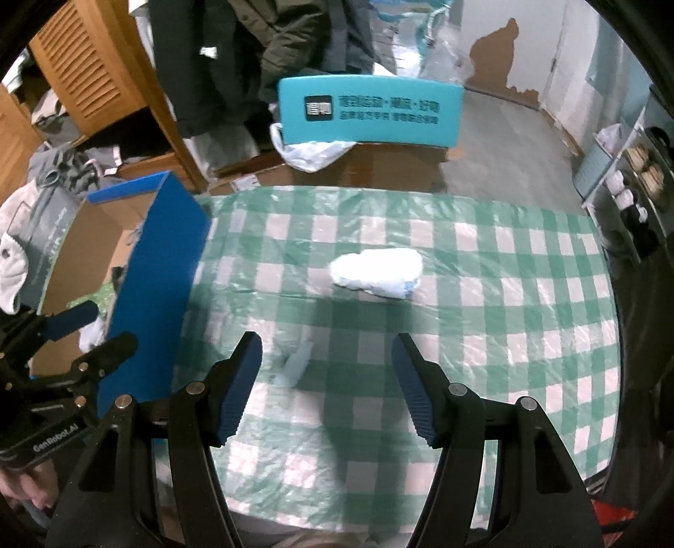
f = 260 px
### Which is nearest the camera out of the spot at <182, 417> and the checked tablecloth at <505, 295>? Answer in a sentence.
Pretty sure it's the spot at <182, 417>.

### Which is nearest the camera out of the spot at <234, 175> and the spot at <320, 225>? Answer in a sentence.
Pretty sure it's the spot at <320, 225>.

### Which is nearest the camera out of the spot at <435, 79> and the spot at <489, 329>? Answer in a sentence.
Pretty sure it's the spot at <489, 329>.

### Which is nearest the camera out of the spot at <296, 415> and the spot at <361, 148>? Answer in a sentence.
Pretty sure it's the spot at <296, 415>.

